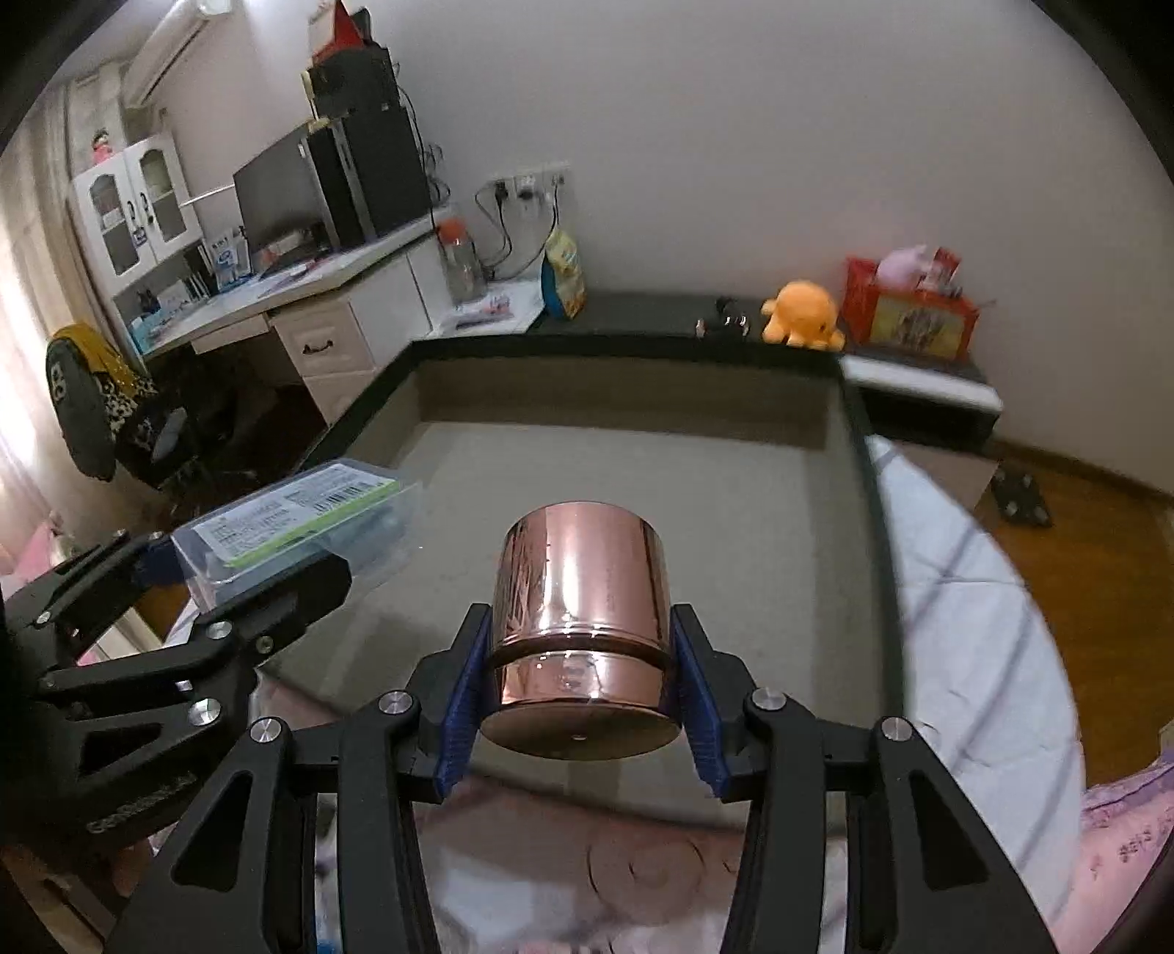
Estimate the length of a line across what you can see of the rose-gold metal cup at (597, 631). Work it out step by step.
Actual size ≈ 3.6 cm
Endpoints: (492, 631), (669, 631)
Size in pixels = 669 − 492 = 177 px
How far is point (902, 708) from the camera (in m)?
0.09
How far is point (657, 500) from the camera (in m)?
0.22
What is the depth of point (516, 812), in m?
0.13
